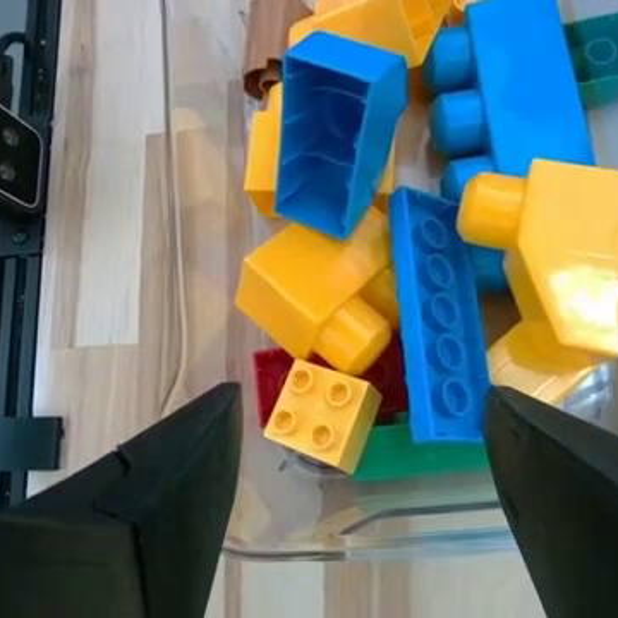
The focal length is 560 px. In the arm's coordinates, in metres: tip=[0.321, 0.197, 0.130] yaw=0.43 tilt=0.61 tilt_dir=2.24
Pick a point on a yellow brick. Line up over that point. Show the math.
Yellow brick: pixel (325, 409)
Where the gripper would land: (386, 427)
Offset right in the image: about -0.020 m
Offset up in the image: about 0.006 m
Image right, in the arm's axes = (cos(yaw), sin(yaw)) = (cos(0.43), sin(0.43)) = (0.909, 0.417)
Image up, in the arm's axes = (-sin(yaw), cos(yaw)) = (-0.417, 0.909)
Move = offset right * image right + offset up * image up = -0.020 * (0.909, 0.417) + 0.006 * (-0.417, 0.909) = (-0.021, -0.003) m
Goal = tip + move = (0.321, 0.197) + (-0.021, -0.003) = (0.300, 0.194) m
Length of the move = sqrt((-0.021)^2 + (-0.003)^2) = 0.021 m
Lined up before the move (within 0.02 m)? 0.021 >= 0.02, so no
